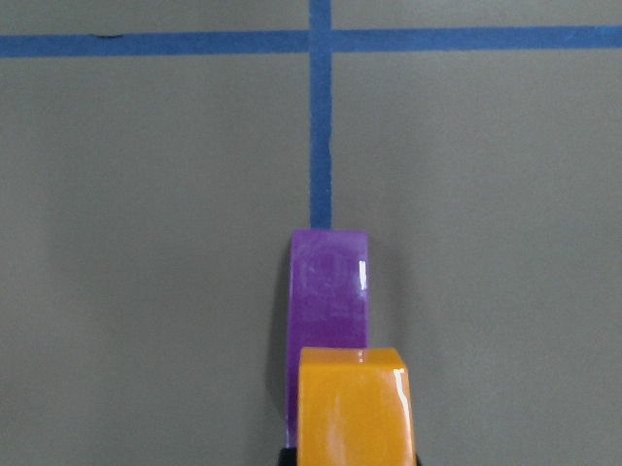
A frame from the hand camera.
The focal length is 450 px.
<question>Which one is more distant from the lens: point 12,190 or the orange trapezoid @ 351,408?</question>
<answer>point 12,190</answer>
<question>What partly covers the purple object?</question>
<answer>An orange block partly covers the lower end of the purple object.</answer>
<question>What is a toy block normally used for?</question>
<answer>It is normally used for stacking and building.</answer>
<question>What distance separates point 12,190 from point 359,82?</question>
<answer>16.9 centimeters</answer>
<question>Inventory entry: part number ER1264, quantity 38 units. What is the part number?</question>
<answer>The part number is ER1264.</answer>
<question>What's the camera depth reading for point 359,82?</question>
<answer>20.4 centimeters</answer>
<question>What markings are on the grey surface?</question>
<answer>Crossing blue lines</answer>
